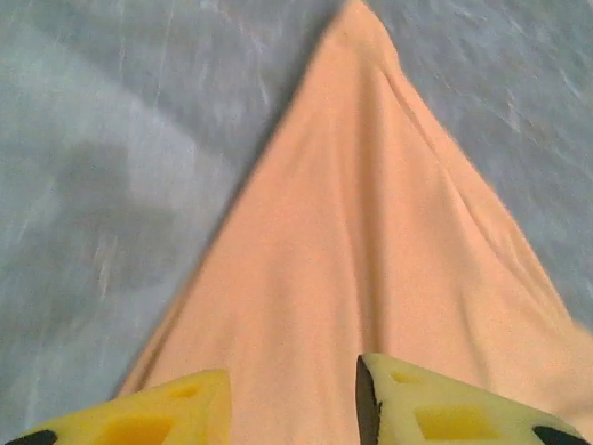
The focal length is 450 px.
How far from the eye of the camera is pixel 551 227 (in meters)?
0.293

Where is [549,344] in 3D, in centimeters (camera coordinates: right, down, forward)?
(17.0, 8.2, 30.6)

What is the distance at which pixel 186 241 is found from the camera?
19.7 centimetres

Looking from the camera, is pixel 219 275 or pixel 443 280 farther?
pixel 443 280

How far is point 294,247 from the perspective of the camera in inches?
8.60

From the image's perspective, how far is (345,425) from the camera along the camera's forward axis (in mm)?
245

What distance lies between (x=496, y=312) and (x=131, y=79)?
0.245 m

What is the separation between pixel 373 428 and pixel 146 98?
0.156 m

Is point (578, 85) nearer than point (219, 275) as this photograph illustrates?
No

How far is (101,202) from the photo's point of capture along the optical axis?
0.591 ft

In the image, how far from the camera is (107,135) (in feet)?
0.583

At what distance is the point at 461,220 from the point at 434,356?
0.081 meters

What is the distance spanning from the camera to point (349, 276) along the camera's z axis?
9.19 inches

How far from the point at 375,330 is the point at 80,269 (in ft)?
0.494

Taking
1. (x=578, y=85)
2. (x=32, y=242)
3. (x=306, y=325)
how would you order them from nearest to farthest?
(x=32, y=242)
(x=306, y=325)
(x=578, y=85)

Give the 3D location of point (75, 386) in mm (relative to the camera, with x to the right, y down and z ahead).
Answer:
(-92, 68, 185)

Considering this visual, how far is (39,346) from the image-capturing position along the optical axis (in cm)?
17.8

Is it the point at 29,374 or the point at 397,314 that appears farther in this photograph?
the point at 397,314

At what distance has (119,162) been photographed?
0.594 ft

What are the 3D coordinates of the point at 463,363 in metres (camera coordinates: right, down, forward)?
(0.101, 0.085, 0.275)

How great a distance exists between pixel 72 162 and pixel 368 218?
14.1 centimetres

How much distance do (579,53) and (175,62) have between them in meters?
0.254

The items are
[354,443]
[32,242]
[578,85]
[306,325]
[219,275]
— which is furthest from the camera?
[578,85]
